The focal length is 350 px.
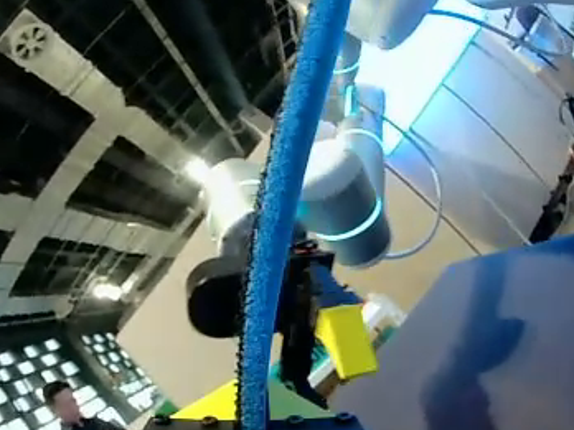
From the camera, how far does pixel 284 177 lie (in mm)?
70

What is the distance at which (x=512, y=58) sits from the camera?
219.1 centimetres

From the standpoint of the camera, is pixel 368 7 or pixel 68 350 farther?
pixel 68 350

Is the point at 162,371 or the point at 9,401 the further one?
the point at 9,401

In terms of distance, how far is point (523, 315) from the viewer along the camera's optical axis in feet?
1.355

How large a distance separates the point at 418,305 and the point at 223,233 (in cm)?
78.0

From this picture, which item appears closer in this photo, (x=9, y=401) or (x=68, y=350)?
(x=9, y=401)

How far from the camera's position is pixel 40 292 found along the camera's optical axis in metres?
5.407

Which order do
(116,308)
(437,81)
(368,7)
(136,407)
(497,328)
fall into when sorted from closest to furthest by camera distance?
1. (368,7)
2. (497,328)
3. (437,81)
4. (136,407)
5. (116,308)

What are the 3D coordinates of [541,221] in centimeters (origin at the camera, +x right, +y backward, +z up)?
(181.7, -199.7, 0.5)

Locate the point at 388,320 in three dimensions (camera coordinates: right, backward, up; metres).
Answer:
(0.518, -1.648, -0.518)

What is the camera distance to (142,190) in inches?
230.49

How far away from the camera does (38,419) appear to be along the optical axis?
4.368 meters

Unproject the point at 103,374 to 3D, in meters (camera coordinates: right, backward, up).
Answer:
(-3.722, -5.850, -3.222)

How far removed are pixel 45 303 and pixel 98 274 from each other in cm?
131.3

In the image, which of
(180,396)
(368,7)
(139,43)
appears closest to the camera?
(368,7)

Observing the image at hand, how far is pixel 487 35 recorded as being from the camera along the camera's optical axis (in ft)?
7.368

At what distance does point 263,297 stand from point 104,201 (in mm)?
6135

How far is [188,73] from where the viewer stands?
461.8cm

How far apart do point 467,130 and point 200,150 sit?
4.831m

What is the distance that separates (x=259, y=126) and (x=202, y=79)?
158.4 centimetres

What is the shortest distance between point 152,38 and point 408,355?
14.623ft

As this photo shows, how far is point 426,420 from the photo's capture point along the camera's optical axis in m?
0.420
